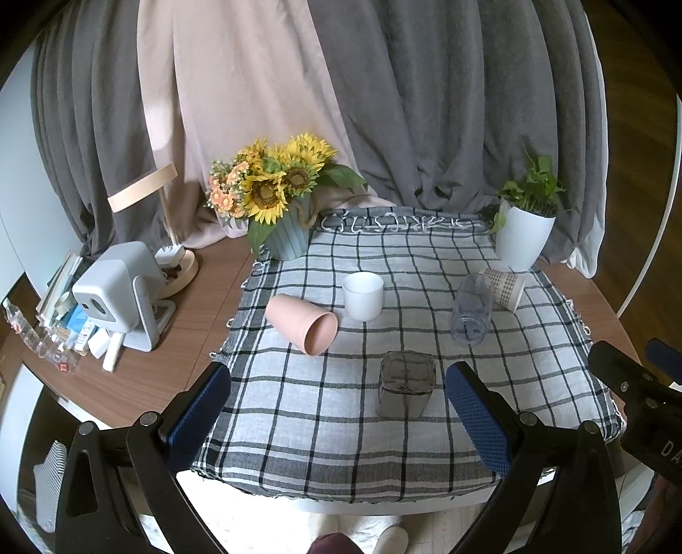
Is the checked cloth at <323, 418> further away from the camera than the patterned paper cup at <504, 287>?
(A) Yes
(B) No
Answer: (B) No
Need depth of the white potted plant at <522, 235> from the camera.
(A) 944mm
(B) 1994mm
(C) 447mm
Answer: (C) 447mm
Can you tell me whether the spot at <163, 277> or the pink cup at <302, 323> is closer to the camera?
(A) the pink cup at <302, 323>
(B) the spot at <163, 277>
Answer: (A) the pink cup at <302, 323>
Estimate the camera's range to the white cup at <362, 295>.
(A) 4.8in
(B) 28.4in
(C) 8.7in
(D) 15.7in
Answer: (D) 15.7in
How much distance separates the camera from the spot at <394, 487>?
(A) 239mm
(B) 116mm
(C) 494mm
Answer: (A) 239mm
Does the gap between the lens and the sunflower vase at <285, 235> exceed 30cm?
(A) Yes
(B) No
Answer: (A) Yes
